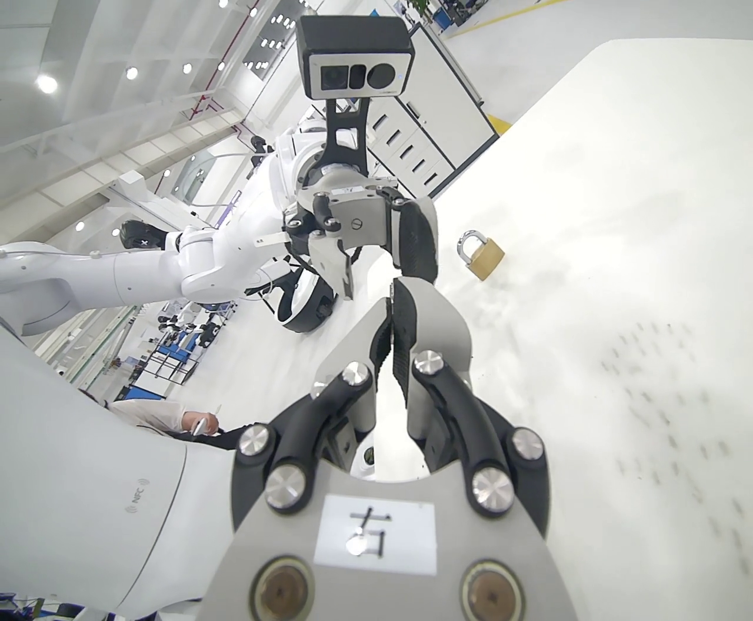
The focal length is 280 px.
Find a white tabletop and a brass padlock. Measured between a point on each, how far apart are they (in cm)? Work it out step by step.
White tabletop: pixel (618, 177), depth ~ 27.4 cm
Brass padlock: pixel (484, 257), depth ~ 34.1 cm
Gap across the image ~ 13.9 cm
Depth gap = 34.1 - 27.4 = 6.7 cm
Total distance = sqrt(gap across the image**2 + depth gap**2) = sqrt(13.9**2 + 6.7**2) = 15.4 cm
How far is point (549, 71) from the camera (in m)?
1.95
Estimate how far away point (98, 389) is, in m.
4.29
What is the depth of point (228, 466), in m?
0.39
